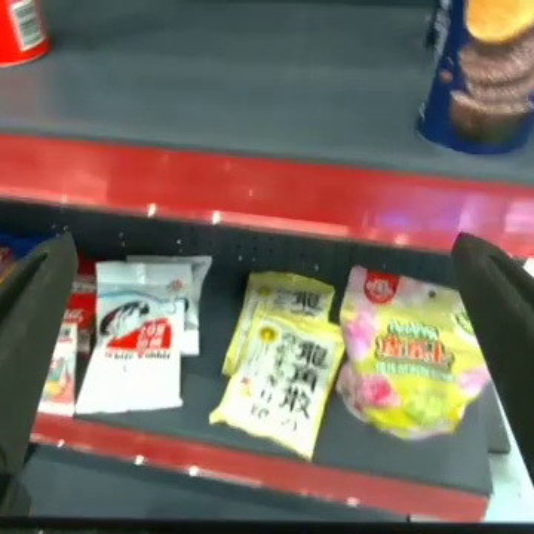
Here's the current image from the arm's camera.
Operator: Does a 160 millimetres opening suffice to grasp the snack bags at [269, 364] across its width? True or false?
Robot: true
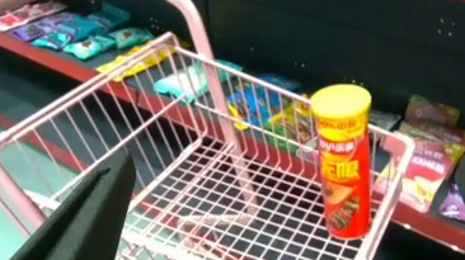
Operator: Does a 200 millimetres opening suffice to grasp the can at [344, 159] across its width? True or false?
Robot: true
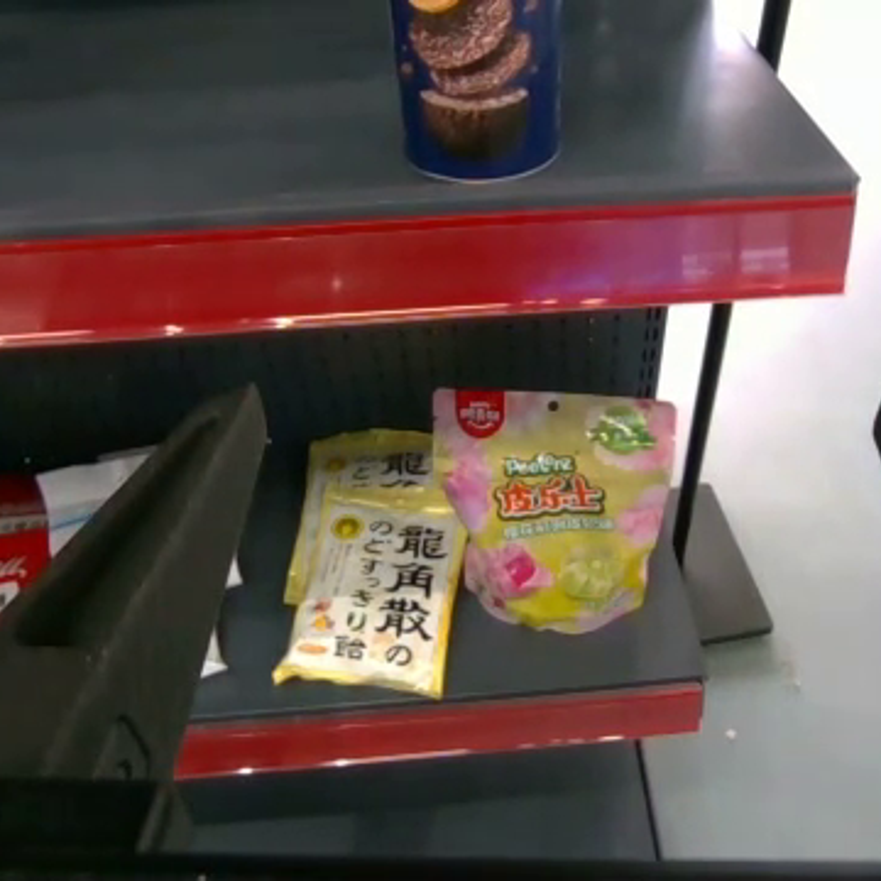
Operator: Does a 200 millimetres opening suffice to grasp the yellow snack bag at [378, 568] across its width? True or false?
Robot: true
